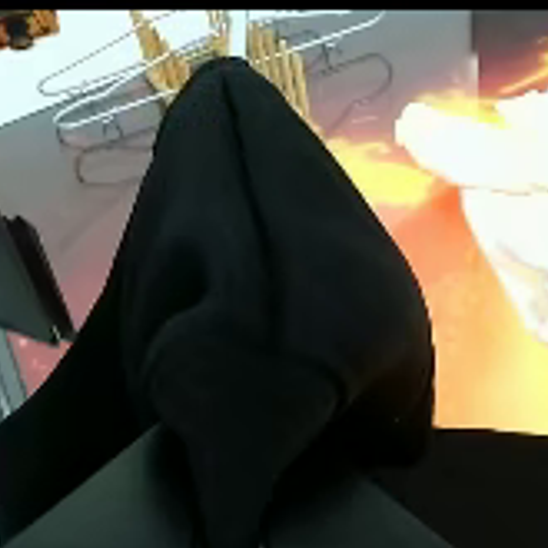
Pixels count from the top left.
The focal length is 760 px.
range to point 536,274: 0.619 m
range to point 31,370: 0.666 m
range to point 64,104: 1.103 m
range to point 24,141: 1.037 m
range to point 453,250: 0.698 m
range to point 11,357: 0.685 m
